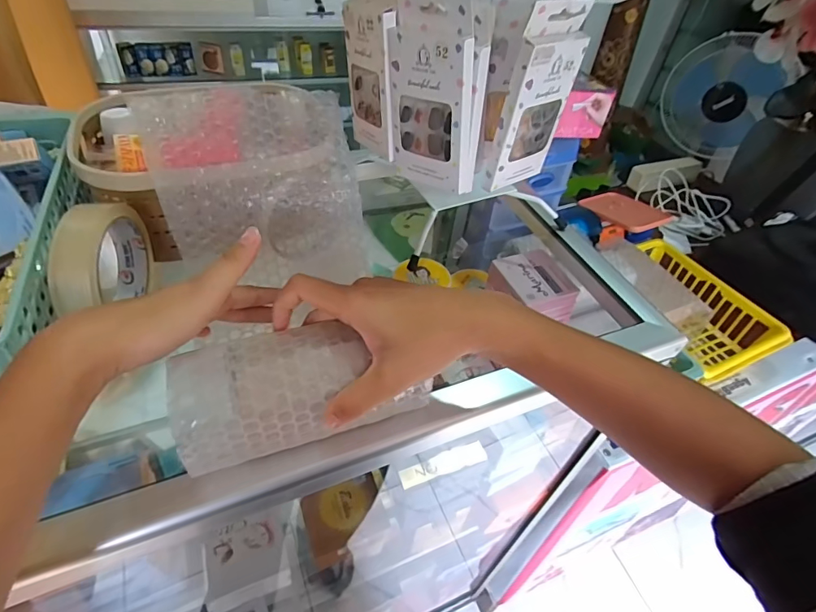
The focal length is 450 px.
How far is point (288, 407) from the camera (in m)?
0.266
